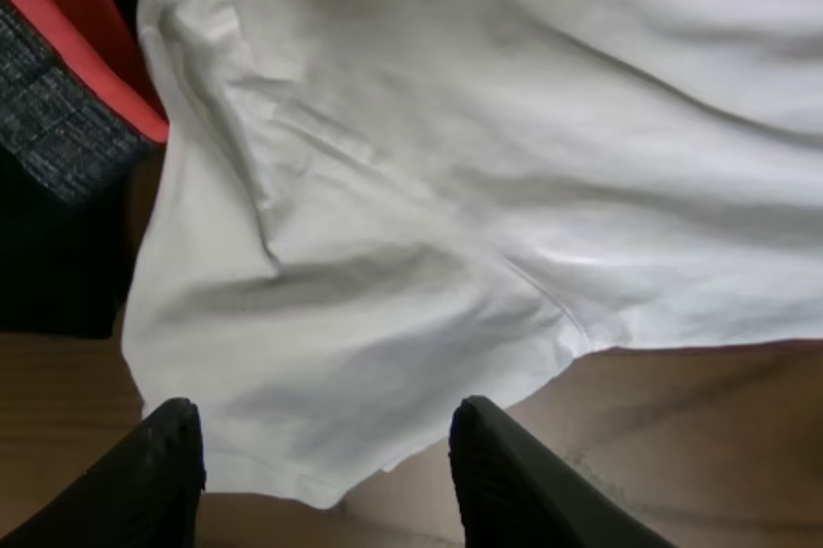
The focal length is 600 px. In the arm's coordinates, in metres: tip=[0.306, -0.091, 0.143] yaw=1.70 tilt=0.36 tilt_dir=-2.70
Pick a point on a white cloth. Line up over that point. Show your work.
White cloth: at (537, 95)
Going straight down, the gripper lands at: (368, 261)
Offset right in the image ≈ 0.062 m
Offset up in the image ≈ 0.066 m
Image right, in the arm's axes = (cos(yaw), sin(yaw)) = (cos(1.70), sin(1.70)) = (-0.129, 0.992)
Image up, in the arm's axes = (-sin(yaw), cos(yaw)) = (-0.992, -0.129)
Move = offset right · image right + offset up · image up = 0.062 · (-0.129, 0.992) + 0.066 · (-0.992, -0.129) = (-0.073, 0.053) m
New position = tip + move = (0.306, -0.091) + (-0.073, 0.053) = (0.233, -0.038) m
Distance to move = √((-0.073)² + 0.053²) = 0.090 m
Lined up already (within 0.02 m)? 0.090 ≥ 0.02, so no
